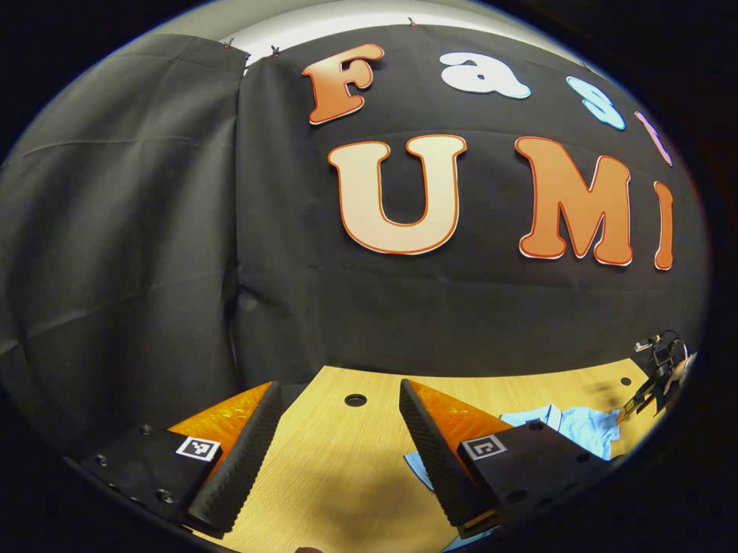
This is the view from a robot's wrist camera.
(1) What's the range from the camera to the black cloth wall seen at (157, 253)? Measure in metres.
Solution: 0.400 m
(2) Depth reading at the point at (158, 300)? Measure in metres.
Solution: 0.406 m
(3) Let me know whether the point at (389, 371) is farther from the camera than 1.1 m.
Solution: No
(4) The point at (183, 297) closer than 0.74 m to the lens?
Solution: Yes
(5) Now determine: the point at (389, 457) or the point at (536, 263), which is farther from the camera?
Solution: The point at (536, 263)
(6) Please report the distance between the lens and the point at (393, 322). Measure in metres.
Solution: 0.626 m
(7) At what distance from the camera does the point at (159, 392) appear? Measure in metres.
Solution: 0.376 m
